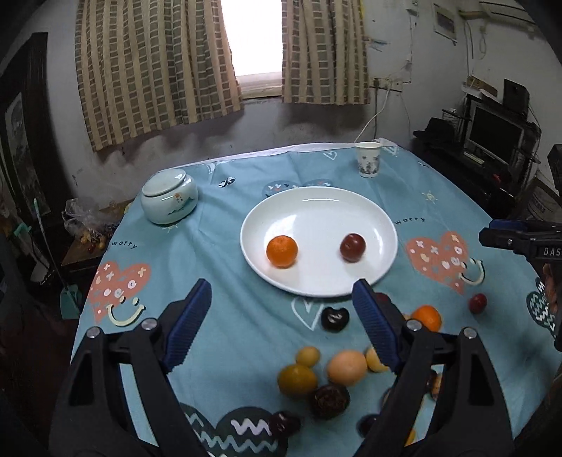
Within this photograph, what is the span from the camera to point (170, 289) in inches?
11.54

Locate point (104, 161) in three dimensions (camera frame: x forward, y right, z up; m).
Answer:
(0.928, -1.049, 0.363)

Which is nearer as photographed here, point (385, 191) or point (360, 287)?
point (360, 287)

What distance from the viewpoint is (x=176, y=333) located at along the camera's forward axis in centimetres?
6.8

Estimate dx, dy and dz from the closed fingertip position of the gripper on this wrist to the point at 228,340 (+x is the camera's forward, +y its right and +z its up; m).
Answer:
(0.105, -0.066, -0.111)

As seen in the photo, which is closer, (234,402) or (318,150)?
(234,402)

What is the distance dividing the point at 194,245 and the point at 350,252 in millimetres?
262

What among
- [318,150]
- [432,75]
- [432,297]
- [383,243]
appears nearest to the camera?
[432,297]

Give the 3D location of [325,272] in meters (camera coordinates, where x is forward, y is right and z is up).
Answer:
(0.305, 0.064, -0.072)

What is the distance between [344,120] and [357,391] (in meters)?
1.224

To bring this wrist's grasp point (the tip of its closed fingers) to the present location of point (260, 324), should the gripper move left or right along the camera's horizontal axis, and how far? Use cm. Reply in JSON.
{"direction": "left", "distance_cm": 2.6}

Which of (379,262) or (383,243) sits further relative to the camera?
(383,243)

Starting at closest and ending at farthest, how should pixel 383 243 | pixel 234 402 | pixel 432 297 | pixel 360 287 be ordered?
pixel 360 287
pixel 234 402
pixel 432 297
pixel 383 243

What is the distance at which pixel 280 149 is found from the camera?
2.233 feet

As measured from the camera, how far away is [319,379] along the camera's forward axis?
7.61 inches

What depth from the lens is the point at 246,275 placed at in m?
0.315

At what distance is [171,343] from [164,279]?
0.952 feet

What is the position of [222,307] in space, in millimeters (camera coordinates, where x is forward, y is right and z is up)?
(273, -80, -115)

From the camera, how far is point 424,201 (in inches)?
16.47

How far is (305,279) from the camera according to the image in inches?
11.68

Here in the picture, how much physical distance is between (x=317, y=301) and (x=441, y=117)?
5.362 feet

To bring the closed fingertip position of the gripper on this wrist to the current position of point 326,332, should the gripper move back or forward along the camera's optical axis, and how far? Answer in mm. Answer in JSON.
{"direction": "forward", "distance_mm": 111}

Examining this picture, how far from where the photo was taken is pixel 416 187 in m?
0.464

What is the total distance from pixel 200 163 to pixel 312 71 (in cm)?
65.1

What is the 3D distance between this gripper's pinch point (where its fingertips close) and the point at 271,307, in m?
0.162

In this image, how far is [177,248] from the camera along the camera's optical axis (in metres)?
0.360

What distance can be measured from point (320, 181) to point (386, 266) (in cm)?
29.4
